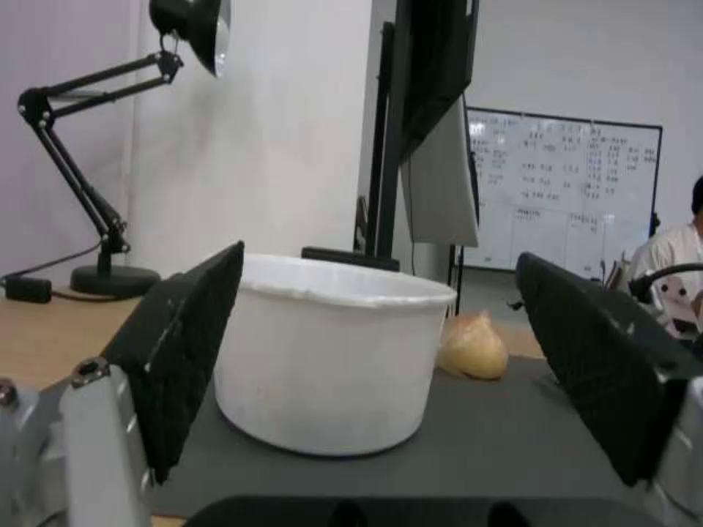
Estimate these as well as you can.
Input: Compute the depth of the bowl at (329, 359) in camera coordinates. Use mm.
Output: 239 millimetres from the camera.
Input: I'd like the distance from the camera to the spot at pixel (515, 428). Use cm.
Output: Roughly 33.5 centimetres from the viewpoint.
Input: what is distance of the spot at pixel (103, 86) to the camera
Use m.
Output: 0.796 metres from the camera.
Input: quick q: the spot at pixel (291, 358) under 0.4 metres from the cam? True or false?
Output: true
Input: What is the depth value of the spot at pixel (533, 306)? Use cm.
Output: The depth is 11.7 centimetres.
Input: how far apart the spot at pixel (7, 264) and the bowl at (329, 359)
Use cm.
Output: My estimate is 95.5 centimetres.
